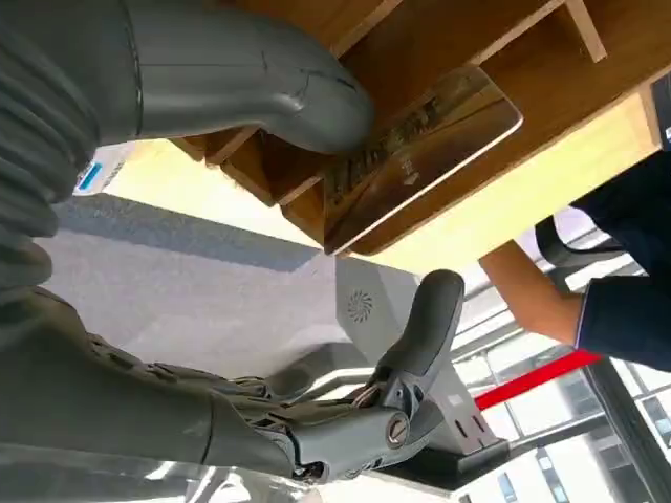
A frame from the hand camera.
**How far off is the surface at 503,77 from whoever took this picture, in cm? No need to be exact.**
14 cm

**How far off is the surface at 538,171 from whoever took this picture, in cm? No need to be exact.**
41 cm

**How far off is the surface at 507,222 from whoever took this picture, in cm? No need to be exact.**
51 cm

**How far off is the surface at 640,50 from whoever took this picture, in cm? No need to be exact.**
11 cm

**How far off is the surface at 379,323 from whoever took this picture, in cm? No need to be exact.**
137 cm

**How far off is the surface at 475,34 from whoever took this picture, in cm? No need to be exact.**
12 cm

